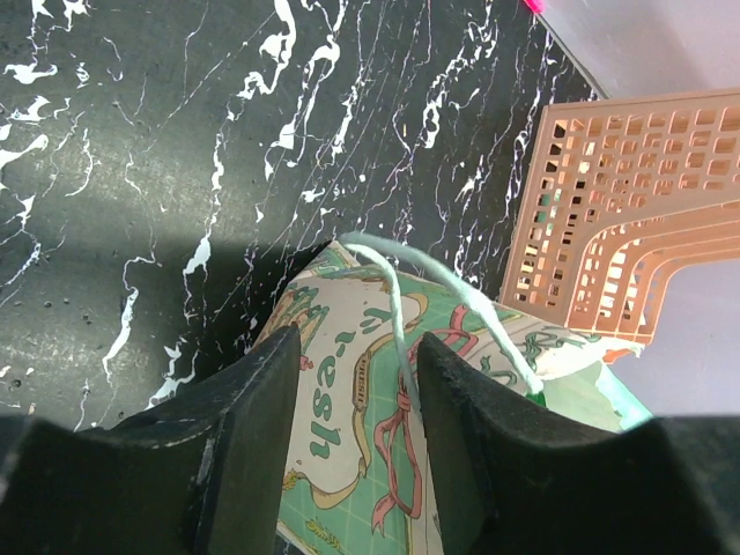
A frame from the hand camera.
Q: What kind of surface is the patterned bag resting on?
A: A black surface with white marbling
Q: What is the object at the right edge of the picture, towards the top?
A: It is an orange plastic basket with a grid of holes.
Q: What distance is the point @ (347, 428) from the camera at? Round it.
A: 19 cm
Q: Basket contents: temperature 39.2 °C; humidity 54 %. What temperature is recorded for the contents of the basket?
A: 39.2 °C
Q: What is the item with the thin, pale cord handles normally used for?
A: Carrying goods or gifts
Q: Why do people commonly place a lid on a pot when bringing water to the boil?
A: A lid keeps the heat in, so the water boils sooner.
